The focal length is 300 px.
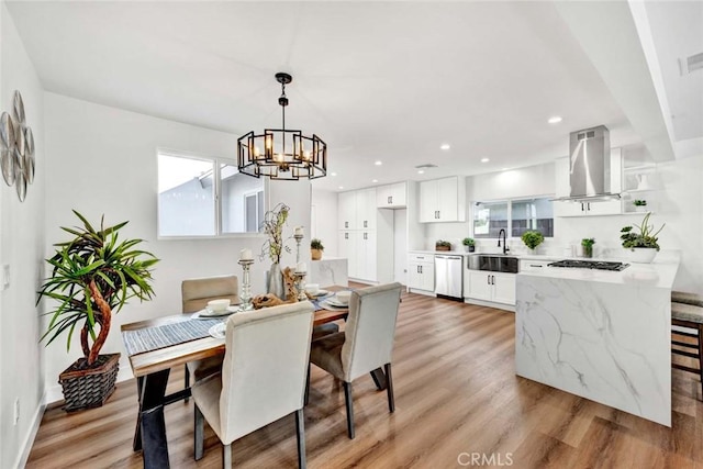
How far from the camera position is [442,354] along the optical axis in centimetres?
321

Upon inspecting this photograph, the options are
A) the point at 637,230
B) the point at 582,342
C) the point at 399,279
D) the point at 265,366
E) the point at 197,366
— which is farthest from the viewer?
the point at 399,279

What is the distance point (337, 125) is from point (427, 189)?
3628 millimetres

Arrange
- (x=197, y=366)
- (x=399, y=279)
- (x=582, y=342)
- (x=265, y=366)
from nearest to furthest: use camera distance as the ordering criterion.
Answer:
(x=265, y=366)
(x=197, y=366)
(x=582, y=342)
(x=399, y=279)

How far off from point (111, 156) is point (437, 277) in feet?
17.2

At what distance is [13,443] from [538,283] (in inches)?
146

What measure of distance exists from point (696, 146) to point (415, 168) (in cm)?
344

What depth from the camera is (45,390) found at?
236cm

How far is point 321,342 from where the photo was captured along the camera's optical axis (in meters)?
2.30

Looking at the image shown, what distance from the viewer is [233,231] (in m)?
3.46

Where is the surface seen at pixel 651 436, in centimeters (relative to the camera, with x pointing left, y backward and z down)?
(-194, -192, 131)

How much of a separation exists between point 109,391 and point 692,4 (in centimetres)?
468

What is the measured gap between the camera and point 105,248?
7.00ft

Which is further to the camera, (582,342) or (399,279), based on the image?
(399,279)

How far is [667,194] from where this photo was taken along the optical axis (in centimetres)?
385

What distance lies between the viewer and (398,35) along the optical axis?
1724 millimetres

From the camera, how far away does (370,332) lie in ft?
6.54

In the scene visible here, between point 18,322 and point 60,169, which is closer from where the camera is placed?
point 18,322

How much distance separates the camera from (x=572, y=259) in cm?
410

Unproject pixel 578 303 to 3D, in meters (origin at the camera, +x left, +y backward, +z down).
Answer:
(-1.85, -2.41, 0.56)

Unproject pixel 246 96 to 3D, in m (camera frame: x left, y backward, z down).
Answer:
(0.88, -2.48, -1.16)

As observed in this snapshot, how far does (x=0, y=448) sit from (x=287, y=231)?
2.85m

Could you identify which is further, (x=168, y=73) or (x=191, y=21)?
(x=168, y=73)
